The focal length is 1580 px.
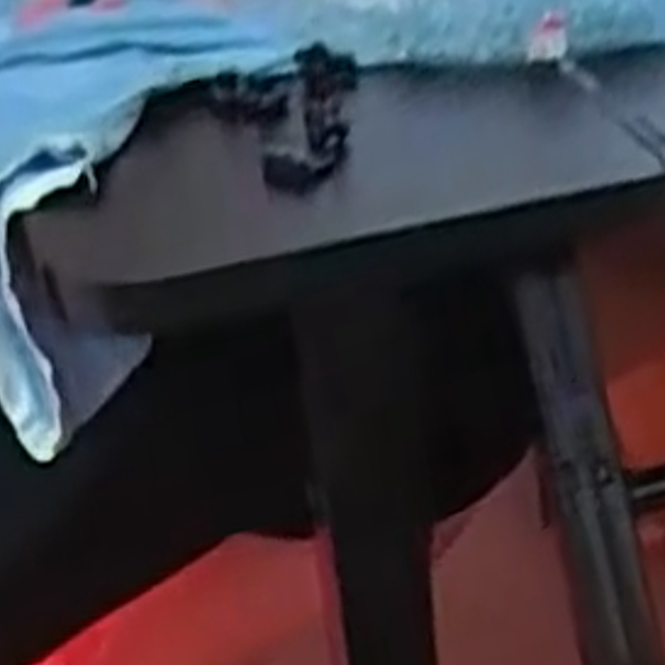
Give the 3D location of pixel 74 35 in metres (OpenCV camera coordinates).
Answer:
(-0.081, -0.094, 0.520)

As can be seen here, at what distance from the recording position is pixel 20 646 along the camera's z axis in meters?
0.66

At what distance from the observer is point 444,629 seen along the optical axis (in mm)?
853

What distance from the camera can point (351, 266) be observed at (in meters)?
0.42

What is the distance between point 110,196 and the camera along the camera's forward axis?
1.432ft

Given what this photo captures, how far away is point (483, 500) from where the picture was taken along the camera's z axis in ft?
2.63

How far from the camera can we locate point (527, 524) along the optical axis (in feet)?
2.68

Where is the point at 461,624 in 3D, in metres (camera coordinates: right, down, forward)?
(0.071, 0.161, 0.855)

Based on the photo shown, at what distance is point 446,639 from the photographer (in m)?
0.86

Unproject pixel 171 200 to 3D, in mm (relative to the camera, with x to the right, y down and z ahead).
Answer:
(-43, -35, 437)

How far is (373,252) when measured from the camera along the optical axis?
0.42 m

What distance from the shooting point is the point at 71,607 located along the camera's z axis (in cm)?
65.5
